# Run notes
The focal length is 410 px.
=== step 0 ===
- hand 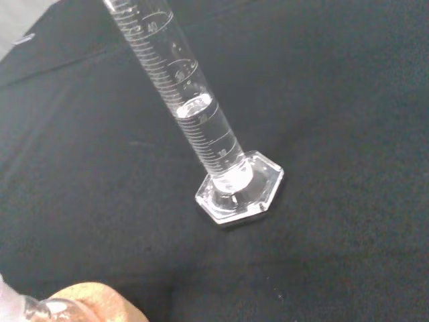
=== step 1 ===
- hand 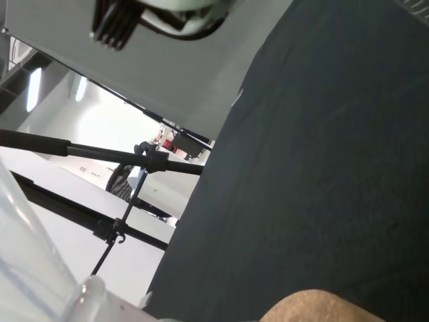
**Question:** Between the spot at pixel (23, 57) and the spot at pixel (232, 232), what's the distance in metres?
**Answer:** 5.412

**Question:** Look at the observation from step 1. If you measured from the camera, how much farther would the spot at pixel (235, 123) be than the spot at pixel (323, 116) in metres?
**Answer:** 0.330

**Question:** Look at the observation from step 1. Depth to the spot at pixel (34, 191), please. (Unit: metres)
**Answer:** 0.755

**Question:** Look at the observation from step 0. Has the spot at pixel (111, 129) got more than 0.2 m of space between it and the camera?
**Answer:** Yes

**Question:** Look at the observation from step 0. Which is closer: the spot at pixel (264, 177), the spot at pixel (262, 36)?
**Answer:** spot at pixel (264, 177)

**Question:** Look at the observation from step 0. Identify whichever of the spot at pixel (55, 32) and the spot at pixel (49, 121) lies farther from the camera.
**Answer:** spot at pixel (55, 32)

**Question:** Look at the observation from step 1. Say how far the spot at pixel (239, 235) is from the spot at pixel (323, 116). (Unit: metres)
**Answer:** 0.109

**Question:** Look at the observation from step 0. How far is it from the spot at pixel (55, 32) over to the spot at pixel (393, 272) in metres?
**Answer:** 0.678

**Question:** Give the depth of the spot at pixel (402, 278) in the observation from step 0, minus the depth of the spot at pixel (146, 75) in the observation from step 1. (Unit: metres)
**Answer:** -1.332

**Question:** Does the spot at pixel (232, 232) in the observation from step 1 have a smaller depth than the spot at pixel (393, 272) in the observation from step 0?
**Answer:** No

